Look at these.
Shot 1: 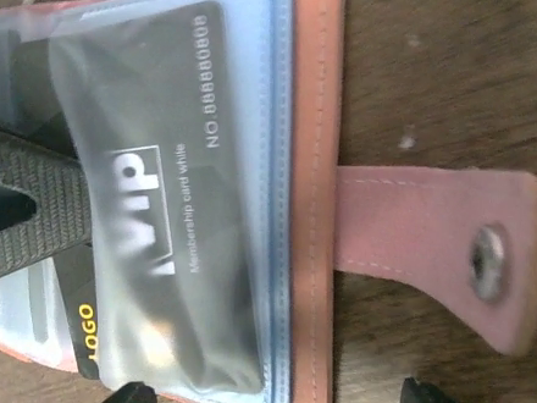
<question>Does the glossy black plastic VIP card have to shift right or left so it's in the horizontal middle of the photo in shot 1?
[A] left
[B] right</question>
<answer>[B] right</answer>
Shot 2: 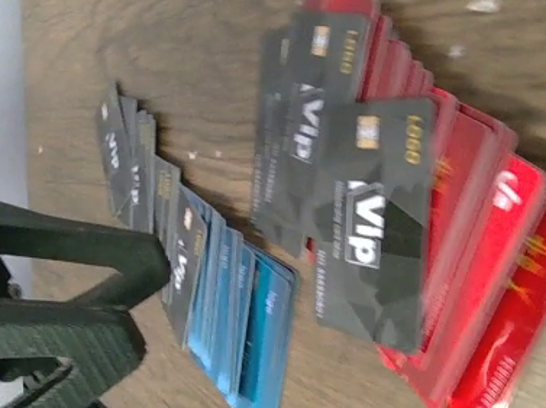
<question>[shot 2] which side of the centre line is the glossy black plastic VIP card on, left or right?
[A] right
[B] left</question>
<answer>[A] right</answer>
